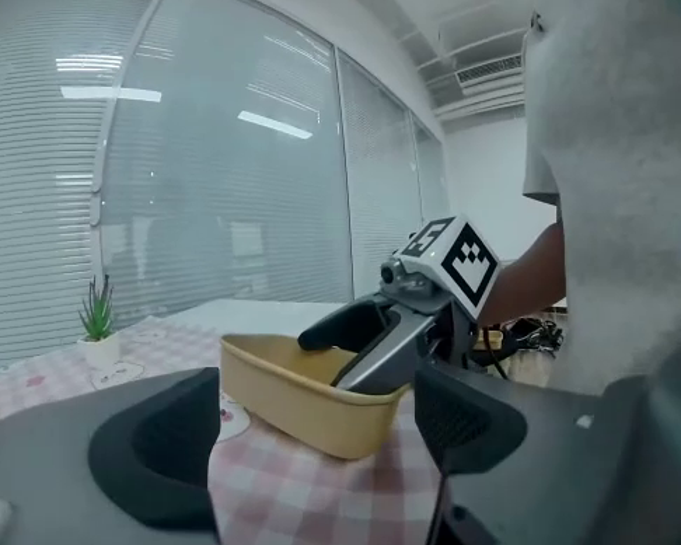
Q: Check which of the container @ x=296, y=399 and the spot at x=463, y=189 is farther from the camera.
A: the spot at x=463, y=189
Q: Check which of the spot at x=241, y=107 and the spot at x=296, y=391 is farther from the camera.
A: the spot at x=241, y=107
Q: Check which of the spot at x=366, y=325 and the spot at x=430, y=324 is farther from the camera.
A: the spot at x=366, y=325
Q: Compute the depth of the spot at x=442, y=276 in camera coordinates.
A: approx. 15.2 cm
Q: The spot at x=272, y=384 — depth?
A: approx. 13.4 cm
Q: Tell me the distance between the container @ x=296, y=399 and the spot at x=430, y=324.
A: approx. 10.7 cm
Q: Using depth, how far is the spot at x=366, y=325 from the spot at x=296, y=391?
A: approx. 13.2 cm
